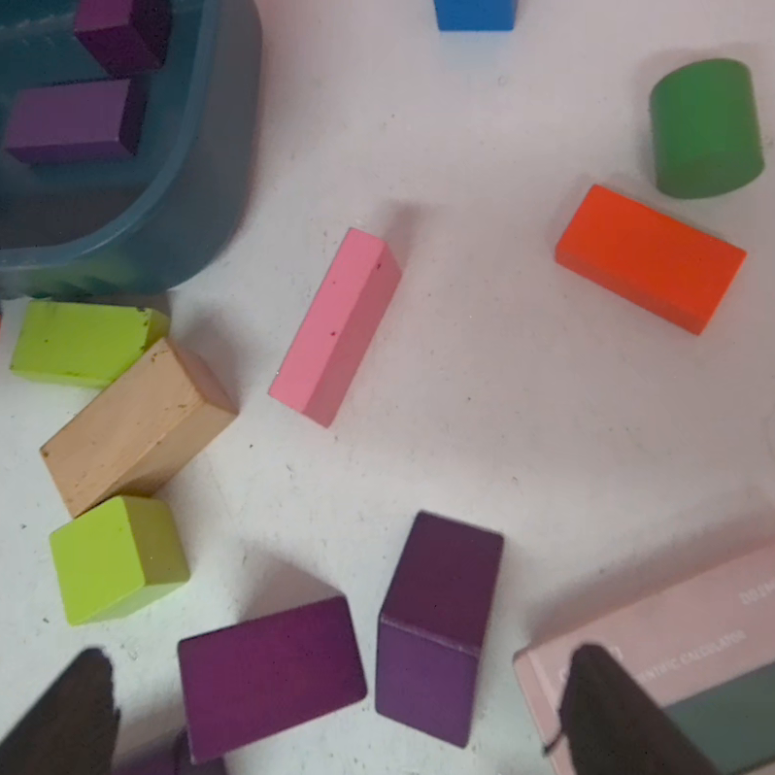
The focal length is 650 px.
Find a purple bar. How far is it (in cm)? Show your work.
Position in the image: (267, 672)
Opposite edges: (184, 704), (358, 651)
Size in pixels = sqrt((358 - 184)^2 + (704 - 651)^2) = 182 px
Actual size ≈ 5.5 cm
Distance from the camera = focal length * actual size / size in pixels = 650 * 5.5 / 182 = 19.6 cm
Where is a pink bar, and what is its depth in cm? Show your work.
Position in the image: (332, 341)
Opposite edges: (298, 411), (381, 240)
Size in pixels = sqrt((381 - 298)^2 + (411 - 240)^2) = 190 px
Actual size ≈ 6.0 cm
Distance from the camera = focal length * actual size / size in pixels = 650 * 6.0 / 190 = 20.5 cm
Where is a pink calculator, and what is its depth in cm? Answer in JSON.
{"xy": [747, 652], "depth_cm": 17.0}
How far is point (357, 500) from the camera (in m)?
0.23
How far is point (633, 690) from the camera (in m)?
0.08
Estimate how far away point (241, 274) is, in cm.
26.7
